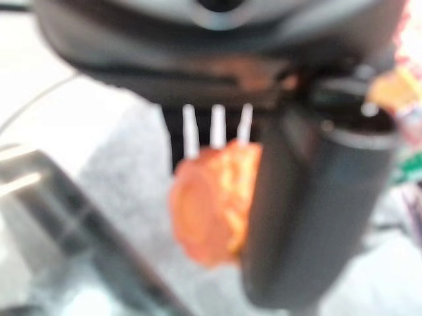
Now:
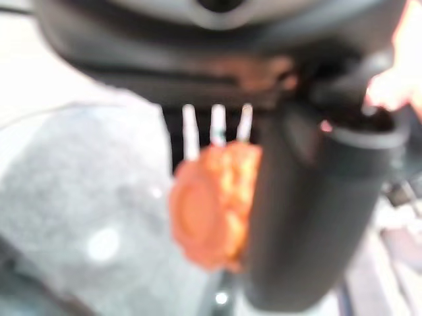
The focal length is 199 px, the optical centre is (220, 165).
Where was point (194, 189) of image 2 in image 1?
moved
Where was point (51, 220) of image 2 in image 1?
[128, 201]
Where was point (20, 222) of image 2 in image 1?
[102, 201]
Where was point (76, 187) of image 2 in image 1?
[150, 172]
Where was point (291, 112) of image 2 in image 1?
on the gripper
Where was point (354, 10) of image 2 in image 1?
on the gripper
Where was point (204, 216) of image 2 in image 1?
moved
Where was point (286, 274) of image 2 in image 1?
on the gripper
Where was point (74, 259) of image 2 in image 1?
[148, 241]
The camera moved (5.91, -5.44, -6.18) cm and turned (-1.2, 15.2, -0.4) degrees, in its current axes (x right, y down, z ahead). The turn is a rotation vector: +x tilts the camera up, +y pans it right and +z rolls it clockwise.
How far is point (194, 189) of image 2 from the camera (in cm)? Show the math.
Match in image 1: it moved, so can't triangulate
Depth by eye ≈ 12.8 cm
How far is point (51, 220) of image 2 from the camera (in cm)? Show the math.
Match in image 1: (128, 201)
Lens distortion: small
Without the rotation = (128, 201) rotated by (1.2, -15.2, 0.4) degrees = (53, 202)
Disparity in y = 202 − 220 = -18 px
Pixels from centre = 202 − 165 = 37 px
Depth = (focal length × move down − pixels from centre × move ahead) ÷ disparity = (199 × (-5.44) − 37 × (-6.18)) ÷ (-18) = (-1082.56 − (-228.66)) ÷ (-18) = -853.9 ÷ (-18) = 47.4 cm
